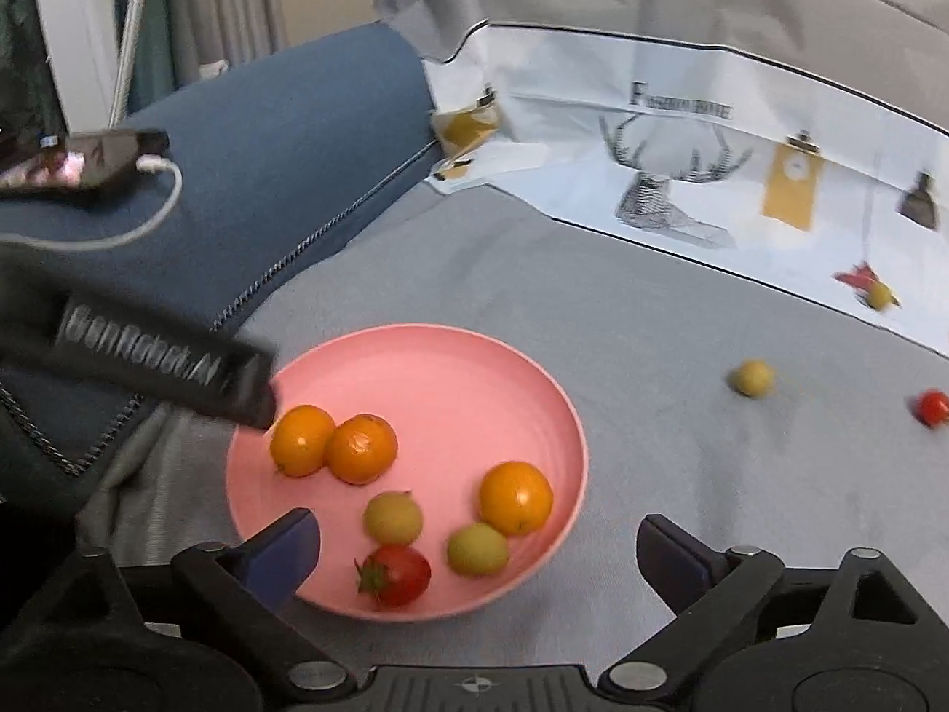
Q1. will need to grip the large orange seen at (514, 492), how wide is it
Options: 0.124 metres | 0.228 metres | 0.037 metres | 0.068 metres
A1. 0.037 metres

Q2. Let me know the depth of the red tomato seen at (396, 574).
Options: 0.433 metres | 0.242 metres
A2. 0.242 metres

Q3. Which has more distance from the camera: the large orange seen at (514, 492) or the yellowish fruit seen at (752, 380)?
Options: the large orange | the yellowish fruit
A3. the yellowish fruit

